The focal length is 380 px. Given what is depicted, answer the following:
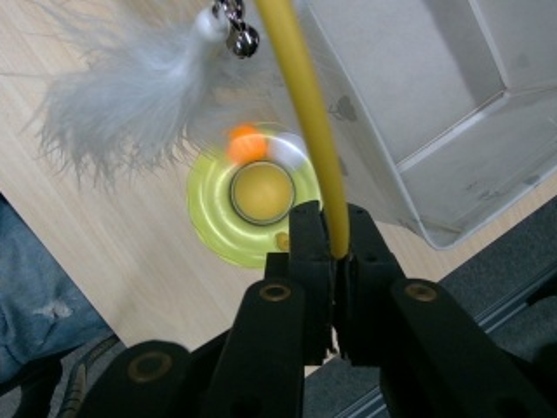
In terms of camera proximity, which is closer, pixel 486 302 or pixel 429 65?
pixel 429 65

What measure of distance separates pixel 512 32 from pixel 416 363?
0.492 metres

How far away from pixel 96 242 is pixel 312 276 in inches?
14.94

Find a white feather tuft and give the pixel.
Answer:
[129, 96]

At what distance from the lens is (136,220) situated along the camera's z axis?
0.409 meters

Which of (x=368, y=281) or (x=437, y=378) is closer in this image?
(x=437, y=378)

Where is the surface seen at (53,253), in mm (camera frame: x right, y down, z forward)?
(-234, 46, 398)

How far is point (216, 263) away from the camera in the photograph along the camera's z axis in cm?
43.0

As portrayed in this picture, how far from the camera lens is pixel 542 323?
4.159 feet

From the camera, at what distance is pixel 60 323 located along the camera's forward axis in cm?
42.6

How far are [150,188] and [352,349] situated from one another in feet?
1.192

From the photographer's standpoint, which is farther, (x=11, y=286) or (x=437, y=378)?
(x=11, y=286)

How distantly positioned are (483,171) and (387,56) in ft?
0.605

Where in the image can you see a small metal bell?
(241, 33)

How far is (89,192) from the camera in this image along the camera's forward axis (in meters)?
0.398

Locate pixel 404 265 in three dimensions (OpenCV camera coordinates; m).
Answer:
(0.160, 0.072, 0.473)

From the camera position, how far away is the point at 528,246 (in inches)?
48.49

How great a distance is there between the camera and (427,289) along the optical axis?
72 mm

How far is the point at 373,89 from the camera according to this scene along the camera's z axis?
435 millimetres
